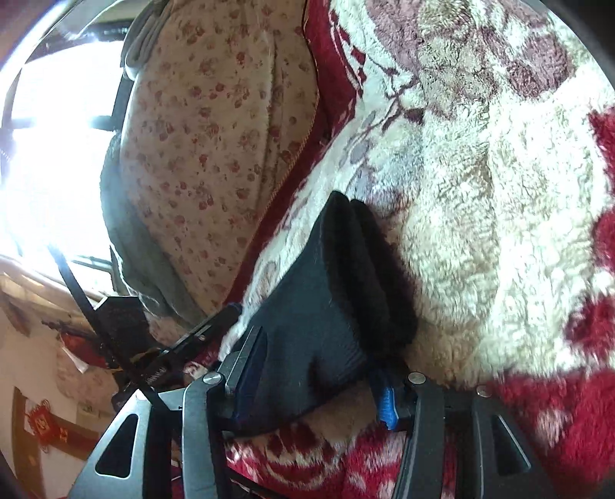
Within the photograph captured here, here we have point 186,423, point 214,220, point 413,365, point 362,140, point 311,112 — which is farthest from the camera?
point 214,220

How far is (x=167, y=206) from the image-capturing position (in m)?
0.549

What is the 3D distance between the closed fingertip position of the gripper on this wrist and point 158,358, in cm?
12.7

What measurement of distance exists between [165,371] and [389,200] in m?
0.206

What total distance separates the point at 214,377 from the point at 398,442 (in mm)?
89

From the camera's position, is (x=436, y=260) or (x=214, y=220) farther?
(x=214, y=220)

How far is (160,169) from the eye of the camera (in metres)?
0.488

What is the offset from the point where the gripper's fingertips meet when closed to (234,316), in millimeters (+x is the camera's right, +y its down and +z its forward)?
(-67, 2, 69)

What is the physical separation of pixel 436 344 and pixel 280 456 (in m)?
0.178

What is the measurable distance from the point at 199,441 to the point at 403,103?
24.4 centimetres

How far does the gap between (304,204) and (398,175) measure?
6.36 inches

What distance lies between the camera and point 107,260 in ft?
3.788

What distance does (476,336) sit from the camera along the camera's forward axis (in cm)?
7.3

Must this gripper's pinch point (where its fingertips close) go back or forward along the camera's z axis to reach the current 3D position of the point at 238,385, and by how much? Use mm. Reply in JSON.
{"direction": "back", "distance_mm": 57}

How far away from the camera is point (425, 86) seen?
0.393 ft

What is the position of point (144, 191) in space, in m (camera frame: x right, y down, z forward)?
(-0.475, -0.235, 0.531)

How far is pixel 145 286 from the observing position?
2.282 ft

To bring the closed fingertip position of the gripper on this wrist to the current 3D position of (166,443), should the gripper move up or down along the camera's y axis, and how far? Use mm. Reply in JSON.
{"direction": "down", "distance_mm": 18}

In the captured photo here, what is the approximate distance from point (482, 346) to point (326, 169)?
0.240 metres

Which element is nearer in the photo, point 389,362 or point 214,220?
point 389,362

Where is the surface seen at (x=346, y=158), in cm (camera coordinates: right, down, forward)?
(3.6, -11.2, 21.1)

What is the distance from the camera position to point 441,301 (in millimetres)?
90

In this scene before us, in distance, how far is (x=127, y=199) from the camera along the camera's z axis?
21.72 inches

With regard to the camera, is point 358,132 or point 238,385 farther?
point 358,132

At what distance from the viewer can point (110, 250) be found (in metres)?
1.114

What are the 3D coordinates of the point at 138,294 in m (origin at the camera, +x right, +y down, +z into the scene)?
(-0.632, 0.079, 0.709)

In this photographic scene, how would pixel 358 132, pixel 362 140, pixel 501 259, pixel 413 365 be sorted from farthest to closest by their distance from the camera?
pixel 358 132 > pixel 362 140 > pixel 413 365 > pixel 501 259
